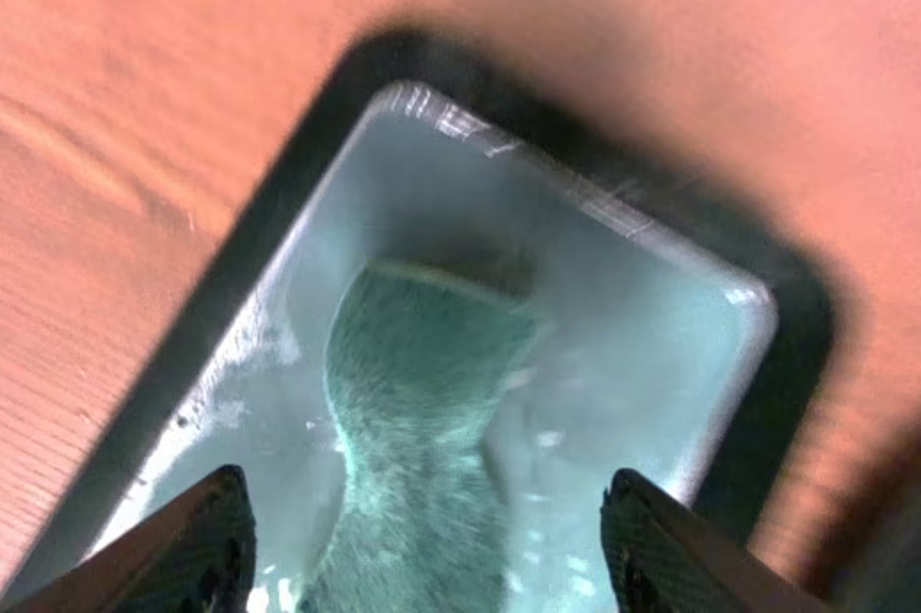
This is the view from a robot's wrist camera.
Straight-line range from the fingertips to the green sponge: 0.088 m.
